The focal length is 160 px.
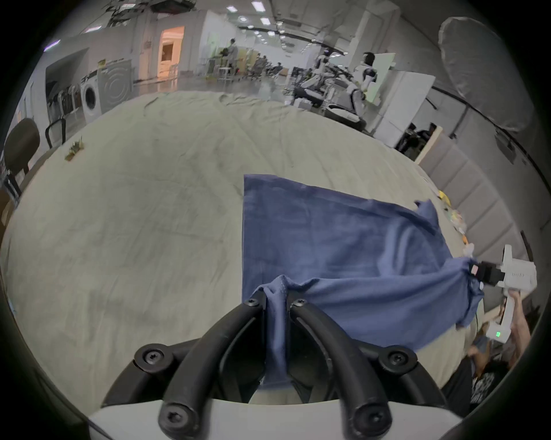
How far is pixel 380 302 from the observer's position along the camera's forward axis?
6.33 inches

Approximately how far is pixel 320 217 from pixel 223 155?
8.20 inches

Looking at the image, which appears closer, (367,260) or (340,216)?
(367,260)

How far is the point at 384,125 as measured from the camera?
236.9 cm

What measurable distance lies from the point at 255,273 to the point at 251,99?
778 millimetres

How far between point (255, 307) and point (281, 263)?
0.101 metres

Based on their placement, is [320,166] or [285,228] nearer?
[285,228]

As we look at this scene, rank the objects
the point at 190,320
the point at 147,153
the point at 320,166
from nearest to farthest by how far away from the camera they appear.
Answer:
the point at 190,320 < the point at 147,153 < the point at 320,166

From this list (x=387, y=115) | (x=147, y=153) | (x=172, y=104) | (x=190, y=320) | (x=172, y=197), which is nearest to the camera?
(x=190, y=320)

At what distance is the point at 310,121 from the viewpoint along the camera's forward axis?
58.4 centimetres

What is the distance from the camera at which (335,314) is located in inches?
5.89

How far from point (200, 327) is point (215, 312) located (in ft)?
0.071

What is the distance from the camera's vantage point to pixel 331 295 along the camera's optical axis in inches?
6.09

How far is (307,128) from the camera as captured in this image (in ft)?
1.659

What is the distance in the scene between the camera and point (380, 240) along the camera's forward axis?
248mm

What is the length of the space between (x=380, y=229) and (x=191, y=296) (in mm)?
315

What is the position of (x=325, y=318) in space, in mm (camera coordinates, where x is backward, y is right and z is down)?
(-71, 25, 50)

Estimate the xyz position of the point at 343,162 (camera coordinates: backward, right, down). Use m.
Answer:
(-0.405, 0.185, -0.160)

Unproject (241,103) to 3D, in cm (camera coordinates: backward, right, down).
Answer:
(-54.4, -14.0, -47.8)

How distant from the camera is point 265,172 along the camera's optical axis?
279 mm

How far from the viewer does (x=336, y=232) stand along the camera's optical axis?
23.2cm

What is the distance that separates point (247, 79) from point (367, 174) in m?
6.205

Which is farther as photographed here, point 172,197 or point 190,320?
point 172,197
